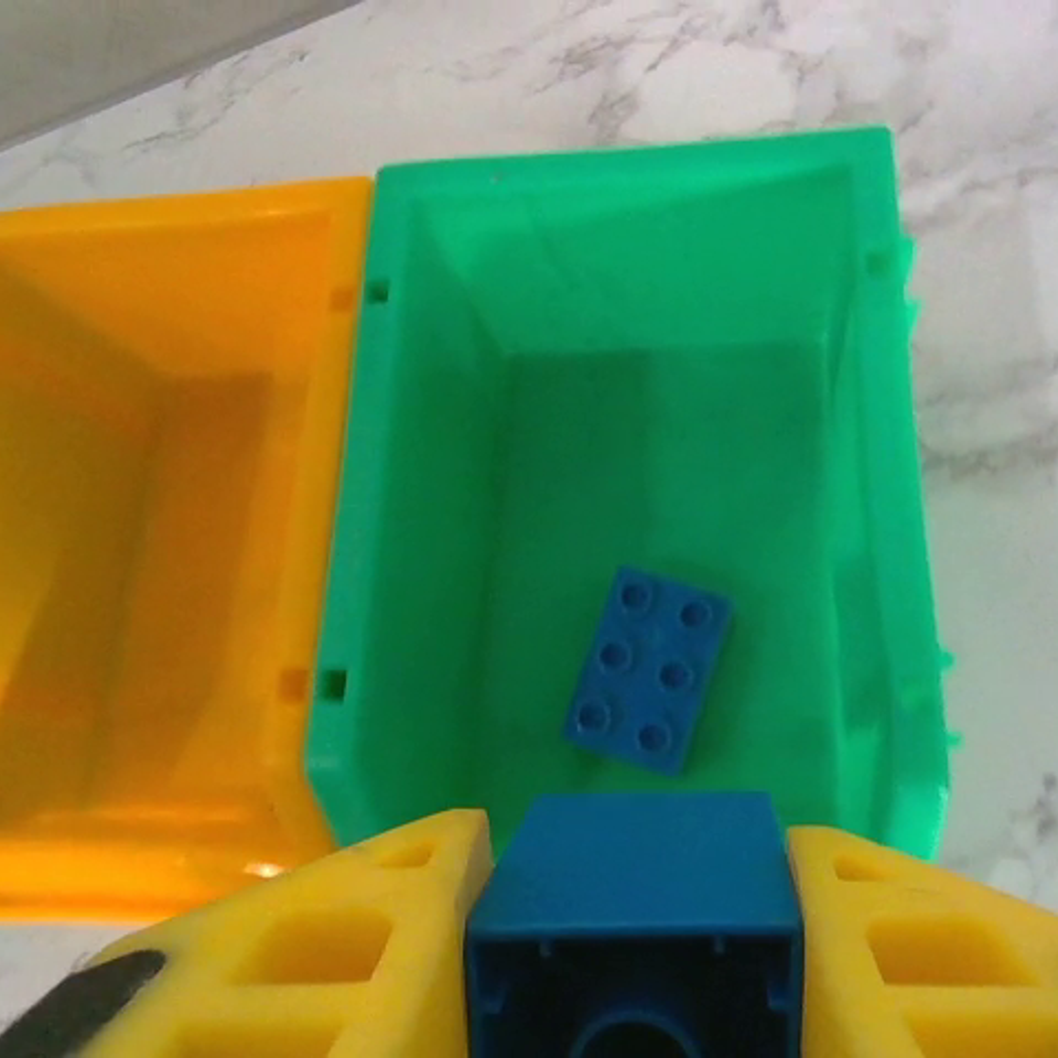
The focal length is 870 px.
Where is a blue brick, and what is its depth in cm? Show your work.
Position in the image: (631, 900)
Edges: (468, 925), (801, 925)
Span in the image = 801 − 468 = 333 px
True span ≈ 2.8 cm
Distance from the camera = focal length × true span ÷ span in the image = 870 × 2.8 ÷ 333 = 7.3 cm
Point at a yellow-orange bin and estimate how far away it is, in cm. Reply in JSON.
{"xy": [148, 289], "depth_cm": 24.1}
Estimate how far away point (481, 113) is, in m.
0.308
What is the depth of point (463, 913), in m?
0.072
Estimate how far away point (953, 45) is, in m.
0.285
